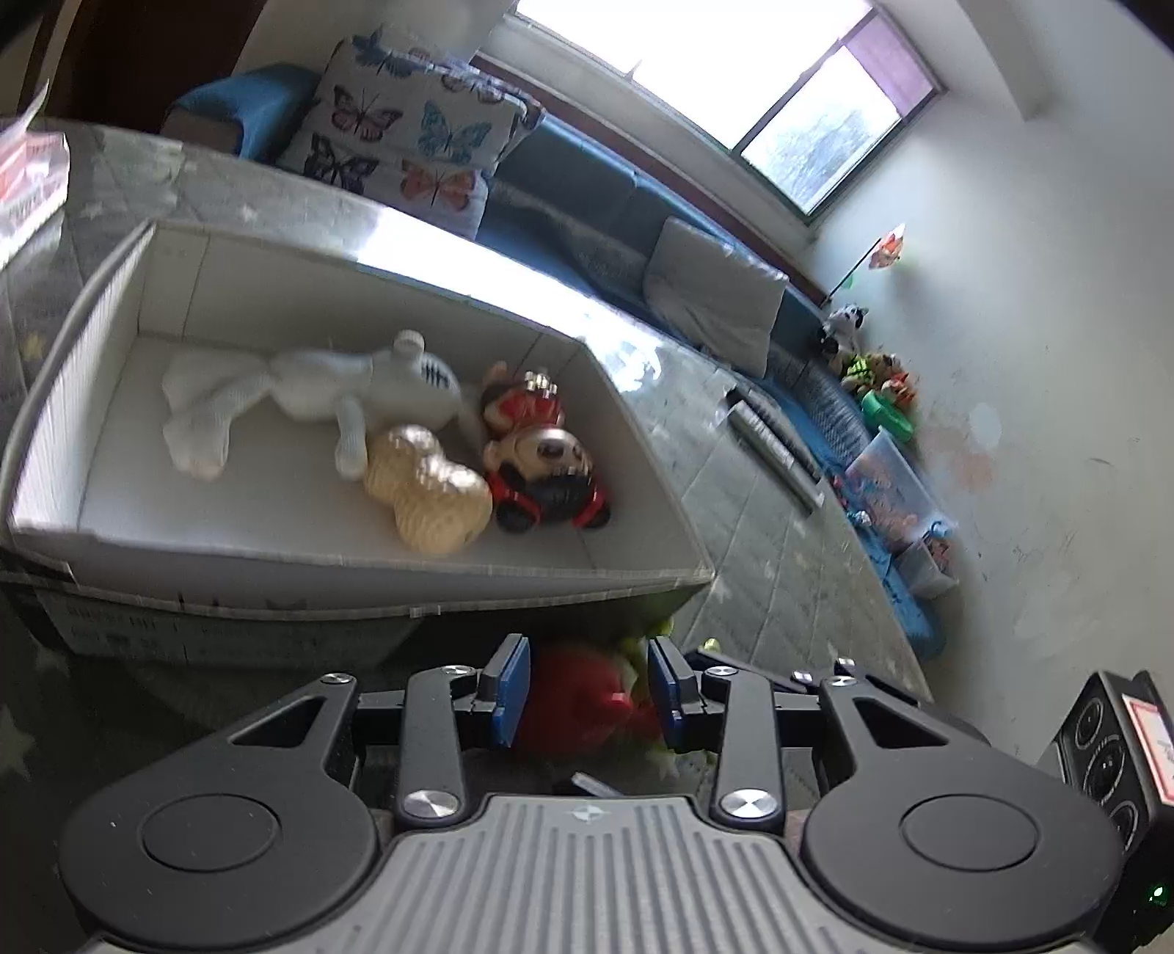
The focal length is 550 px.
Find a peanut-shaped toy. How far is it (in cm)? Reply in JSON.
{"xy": [430, 489], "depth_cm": 22.6}
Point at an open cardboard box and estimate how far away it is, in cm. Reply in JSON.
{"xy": [345, 562], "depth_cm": 14.1}
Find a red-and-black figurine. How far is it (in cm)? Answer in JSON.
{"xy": [544, 459], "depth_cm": 26.8}
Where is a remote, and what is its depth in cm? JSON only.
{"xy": [771, 448], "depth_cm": 61.0}
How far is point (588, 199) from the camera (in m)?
1.665
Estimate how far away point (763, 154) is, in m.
2.355
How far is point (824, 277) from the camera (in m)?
2.542
